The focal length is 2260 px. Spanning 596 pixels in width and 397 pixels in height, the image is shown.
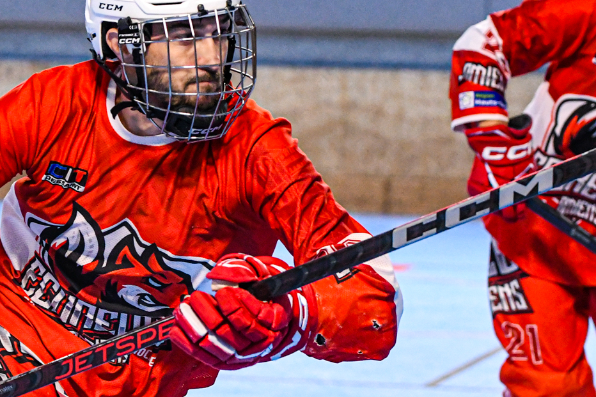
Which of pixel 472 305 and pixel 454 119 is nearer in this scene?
pixel 454 119

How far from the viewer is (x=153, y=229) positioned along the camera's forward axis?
4655mm

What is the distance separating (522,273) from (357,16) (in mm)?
12411

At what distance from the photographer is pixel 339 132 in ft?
61.0

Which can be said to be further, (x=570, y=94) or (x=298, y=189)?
(x=570, y=94)

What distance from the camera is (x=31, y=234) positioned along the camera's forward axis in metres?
4.84

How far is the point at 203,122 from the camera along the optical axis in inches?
172

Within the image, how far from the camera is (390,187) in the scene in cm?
1855

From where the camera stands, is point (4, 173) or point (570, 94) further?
point (570, 94)

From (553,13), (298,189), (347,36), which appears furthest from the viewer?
(347,36)

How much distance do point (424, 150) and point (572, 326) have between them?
470 inches

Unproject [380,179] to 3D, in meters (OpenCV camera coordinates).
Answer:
(0.68, -0.16, 18.58)

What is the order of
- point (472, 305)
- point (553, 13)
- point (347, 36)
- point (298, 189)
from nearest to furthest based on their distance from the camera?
point (298, 189), point (553, 13), point (472, 305), point (347, 36)

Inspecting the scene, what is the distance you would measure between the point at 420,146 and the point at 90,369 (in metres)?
14.0

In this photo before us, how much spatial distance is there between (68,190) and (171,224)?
0.73 feet

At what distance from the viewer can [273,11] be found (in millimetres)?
19096

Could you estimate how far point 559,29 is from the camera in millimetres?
6449

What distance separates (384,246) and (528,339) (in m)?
2.42

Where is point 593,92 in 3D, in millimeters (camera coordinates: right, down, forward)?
(841, -302, 6466)

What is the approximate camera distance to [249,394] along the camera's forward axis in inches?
354

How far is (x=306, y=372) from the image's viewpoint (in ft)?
32.1

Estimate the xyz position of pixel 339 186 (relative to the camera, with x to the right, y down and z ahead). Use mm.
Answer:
(340, -100, 18666)

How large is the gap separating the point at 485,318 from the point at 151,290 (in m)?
7.31
